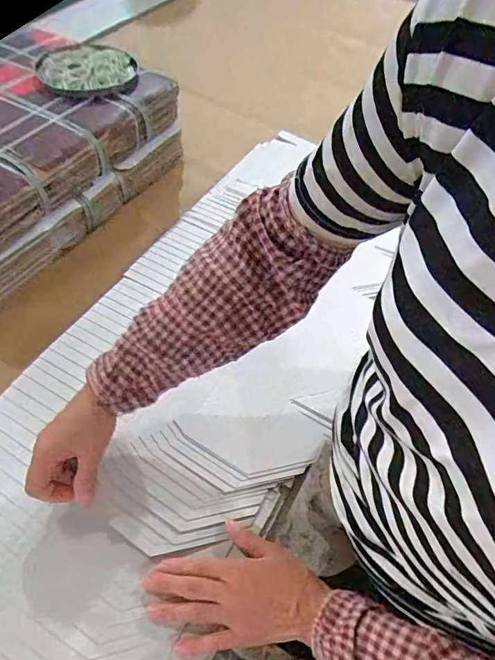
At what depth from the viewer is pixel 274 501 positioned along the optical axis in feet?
1.627

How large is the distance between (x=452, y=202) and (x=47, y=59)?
0.836 m

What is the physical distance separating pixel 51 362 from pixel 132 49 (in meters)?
1.322

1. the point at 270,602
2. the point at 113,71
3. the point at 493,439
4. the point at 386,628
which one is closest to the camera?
the point at 493,439

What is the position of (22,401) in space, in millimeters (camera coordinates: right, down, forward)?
(-286, 90, 557)

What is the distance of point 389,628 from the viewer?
13.74 inches

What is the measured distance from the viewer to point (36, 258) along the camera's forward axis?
66.6cm

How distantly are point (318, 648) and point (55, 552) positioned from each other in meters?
0.262

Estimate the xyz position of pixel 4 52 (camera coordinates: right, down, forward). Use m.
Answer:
(-0.468, -0.535, 0.843)

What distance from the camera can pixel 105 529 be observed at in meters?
0.447

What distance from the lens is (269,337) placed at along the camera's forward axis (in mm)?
443

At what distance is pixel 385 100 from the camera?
25.0cm

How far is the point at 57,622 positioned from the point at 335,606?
255mm

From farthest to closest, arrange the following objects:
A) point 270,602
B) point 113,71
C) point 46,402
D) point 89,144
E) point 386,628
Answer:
point 113,71 → point 89,144 → point 46,402 → point 270,602 → point 386,628

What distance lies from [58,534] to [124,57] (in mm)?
789

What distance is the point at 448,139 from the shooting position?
0.718 feet

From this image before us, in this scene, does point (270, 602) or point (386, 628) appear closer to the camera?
point (386, 628)

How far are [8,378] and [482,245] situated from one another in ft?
1.948

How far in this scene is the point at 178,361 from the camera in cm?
42.8

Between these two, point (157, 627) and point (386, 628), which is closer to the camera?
point (386, 628)

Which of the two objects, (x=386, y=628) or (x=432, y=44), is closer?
(x=432, y=44)

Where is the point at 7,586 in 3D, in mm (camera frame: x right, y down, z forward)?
(-230, 246, 420)

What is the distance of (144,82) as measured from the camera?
771mm
